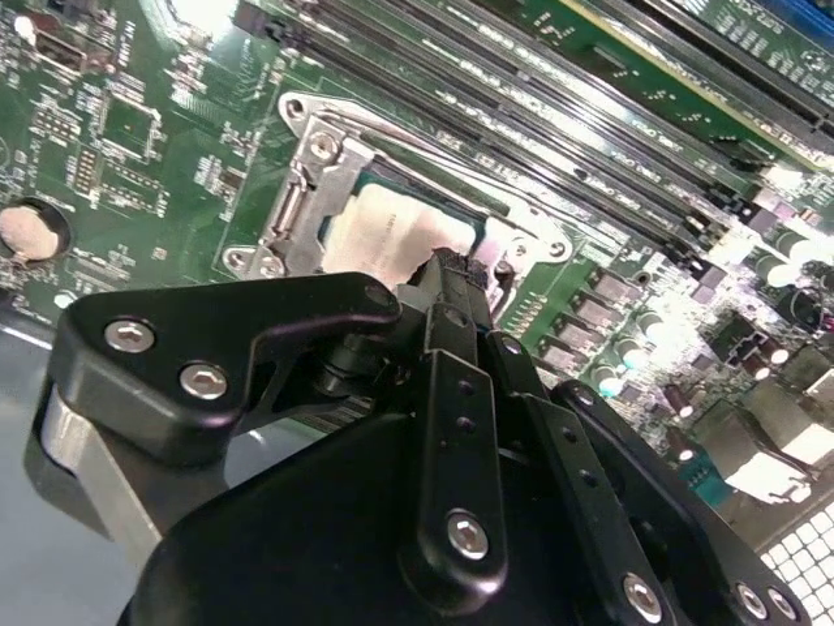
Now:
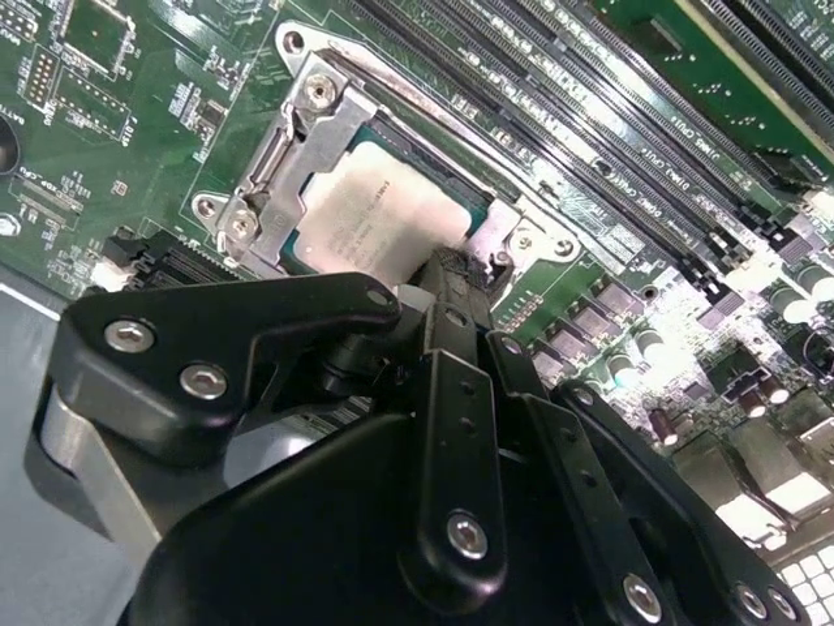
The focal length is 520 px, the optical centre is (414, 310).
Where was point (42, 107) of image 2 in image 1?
[88, 195]
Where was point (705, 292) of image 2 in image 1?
[690, 271]
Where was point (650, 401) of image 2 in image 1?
[662, 378]
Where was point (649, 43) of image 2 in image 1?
[598, 65]
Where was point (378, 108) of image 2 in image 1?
[374, 153]
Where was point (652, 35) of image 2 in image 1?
[598, 59]
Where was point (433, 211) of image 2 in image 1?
[438, 236]
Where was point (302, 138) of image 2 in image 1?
[313, 188]
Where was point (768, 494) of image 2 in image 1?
[784, 449]
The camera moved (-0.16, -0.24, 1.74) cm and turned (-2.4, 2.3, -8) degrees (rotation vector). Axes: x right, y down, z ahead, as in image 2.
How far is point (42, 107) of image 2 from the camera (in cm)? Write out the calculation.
Match in image 1: (88, 195)
Lens distortion: small
Corrected for the turn = (88, 195) rotated by (2.4, -2.3, 8) degrees = (76, 121)
Disparity in x = 76 - 42 = 34 px
Pixels from centre = 76 - 414 = -338 px
Depth = (focal length * move right - pixels from centre * move ahead) / disparity = (520 * (-0.16) - (-338) * 1.74) / 34 = (-83.2 - (-588.12)) / 34 = 504.92 / 34 = 14.9 cm
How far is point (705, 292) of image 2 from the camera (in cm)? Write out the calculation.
Match in image 1: (690, 271)
Lens distortion: small
Corrected for the turn = (690, 271) rotated by (2.4, -2.3, 8) degrees = (669, 287)
Disparity in x = 669 - 705 = -36 px
Pixels from centre = 669 - 414 = 255 px
Depth = (focal length * move right - pixels from centre * move ahead) / disparity = (520 * (-0.16) - 255 * 1.74) / (-36) = (-83.2 - 443.7) / (-36) = -526.9 / (-36) = 14.6 cm
